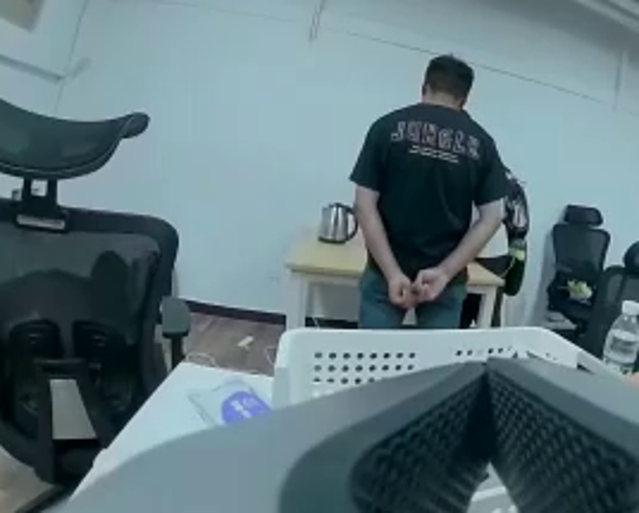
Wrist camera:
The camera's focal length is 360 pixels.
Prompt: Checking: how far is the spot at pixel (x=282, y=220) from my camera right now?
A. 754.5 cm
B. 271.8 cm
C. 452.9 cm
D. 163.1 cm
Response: B

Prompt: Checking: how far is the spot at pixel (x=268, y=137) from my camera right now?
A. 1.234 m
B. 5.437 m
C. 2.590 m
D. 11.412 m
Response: C

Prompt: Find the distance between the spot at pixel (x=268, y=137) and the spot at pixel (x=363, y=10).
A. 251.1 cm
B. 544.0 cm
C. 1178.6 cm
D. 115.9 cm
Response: D

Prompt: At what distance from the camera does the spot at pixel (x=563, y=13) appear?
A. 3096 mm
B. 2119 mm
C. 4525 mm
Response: B

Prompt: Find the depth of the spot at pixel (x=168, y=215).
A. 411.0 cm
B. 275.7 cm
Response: B

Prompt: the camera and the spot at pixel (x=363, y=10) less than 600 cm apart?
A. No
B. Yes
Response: B

